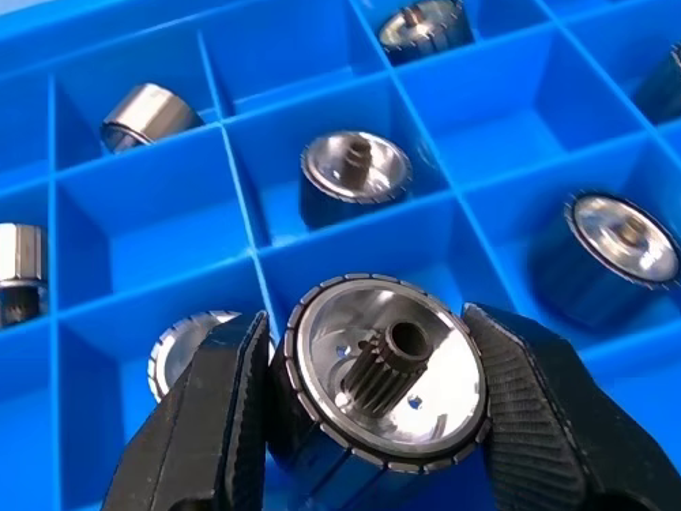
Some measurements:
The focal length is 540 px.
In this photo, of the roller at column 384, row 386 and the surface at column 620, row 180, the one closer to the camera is the roller at column 384, row 386.
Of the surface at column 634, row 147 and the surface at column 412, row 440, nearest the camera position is the surface at column 412, row 440.
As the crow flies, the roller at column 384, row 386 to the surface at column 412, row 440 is 0.9 cm.
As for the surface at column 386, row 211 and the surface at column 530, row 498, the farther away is the surface at column 386, row 211.
